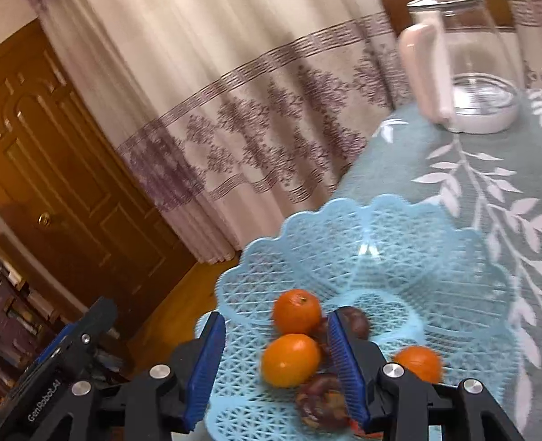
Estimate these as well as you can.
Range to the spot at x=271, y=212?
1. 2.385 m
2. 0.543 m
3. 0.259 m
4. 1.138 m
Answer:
4
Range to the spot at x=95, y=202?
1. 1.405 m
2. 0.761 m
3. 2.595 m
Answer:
1
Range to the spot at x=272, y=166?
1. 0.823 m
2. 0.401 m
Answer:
1
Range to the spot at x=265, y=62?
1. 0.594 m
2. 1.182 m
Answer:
1
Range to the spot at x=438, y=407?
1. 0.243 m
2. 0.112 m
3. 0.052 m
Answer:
3
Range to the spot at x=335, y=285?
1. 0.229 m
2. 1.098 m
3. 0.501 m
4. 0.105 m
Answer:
1
